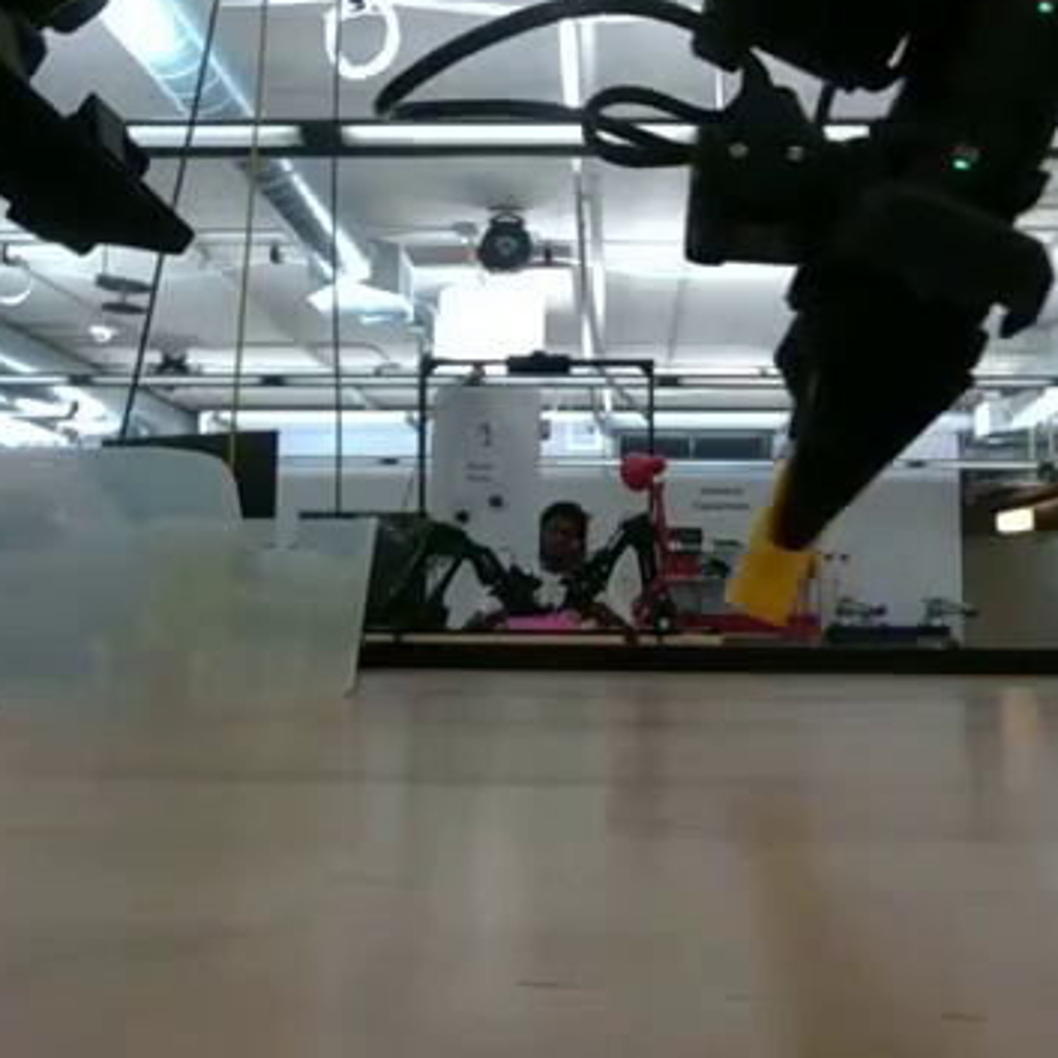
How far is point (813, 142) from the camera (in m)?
0.32
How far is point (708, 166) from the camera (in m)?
0.32
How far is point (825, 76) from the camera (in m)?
0.35
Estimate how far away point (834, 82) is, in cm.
34.7
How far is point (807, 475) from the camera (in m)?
0.33
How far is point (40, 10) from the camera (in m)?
0.37
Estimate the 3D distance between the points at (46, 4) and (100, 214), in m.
0.08
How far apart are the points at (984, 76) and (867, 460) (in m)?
0.13
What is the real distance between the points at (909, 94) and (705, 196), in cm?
7.8
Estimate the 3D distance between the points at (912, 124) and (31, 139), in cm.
28.8
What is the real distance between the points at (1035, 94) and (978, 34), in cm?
2.7
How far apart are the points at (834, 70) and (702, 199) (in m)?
0.07
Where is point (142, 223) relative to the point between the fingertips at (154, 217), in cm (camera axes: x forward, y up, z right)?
2.0, 0.4, -1.4
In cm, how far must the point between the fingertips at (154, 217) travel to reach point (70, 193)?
2.8
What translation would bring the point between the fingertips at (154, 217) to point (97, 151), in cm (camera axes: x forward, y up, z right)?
-2.5, 1.4, -0.7
